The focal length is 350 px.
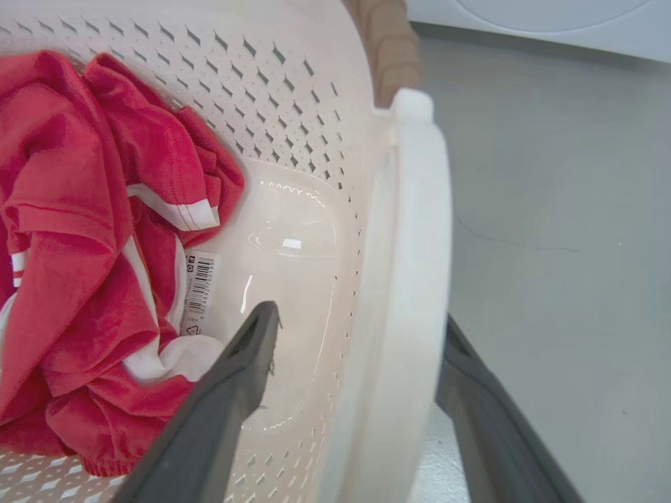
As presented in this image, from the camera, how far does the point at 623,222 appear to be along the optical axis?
0.629ft

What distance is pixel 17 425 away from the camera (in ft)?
0.55

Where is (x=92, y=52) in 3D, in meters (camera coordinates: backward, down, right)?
(-0.154, -0.091, -0.110)

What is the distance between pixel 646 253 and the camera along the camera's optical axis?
0.617ft

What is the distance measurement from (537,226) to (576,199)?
0.03m

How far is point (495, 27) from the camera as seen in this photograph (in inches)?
7.27

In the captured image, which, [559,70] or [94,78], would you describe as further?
[559,70]

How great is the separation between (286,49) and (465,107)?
0.14 meters

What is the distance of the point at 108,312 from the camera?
16.1 centimetres

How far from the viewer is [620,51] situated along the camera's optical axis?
0.595 feet

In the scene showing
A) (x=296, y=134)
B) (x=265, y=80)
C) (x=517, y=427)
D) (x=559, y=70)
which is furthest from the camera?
(x=559, y=70)

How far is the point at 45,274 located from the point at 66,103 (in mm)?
78

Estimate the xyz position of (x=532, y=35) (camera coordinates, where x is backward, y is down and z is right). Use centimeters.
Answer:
(-18.5, -12.0, 10.9)

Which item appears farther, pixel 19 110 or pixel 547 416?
pixel 547 416

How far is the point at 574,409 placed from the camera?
189mm

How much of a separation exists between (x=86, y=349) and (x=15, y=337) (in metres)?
0.03

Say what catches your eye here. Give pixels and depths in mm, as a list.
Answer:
- large white appliance (594, 22): 165 mm

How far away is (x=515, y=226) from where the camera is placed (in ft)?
0.66
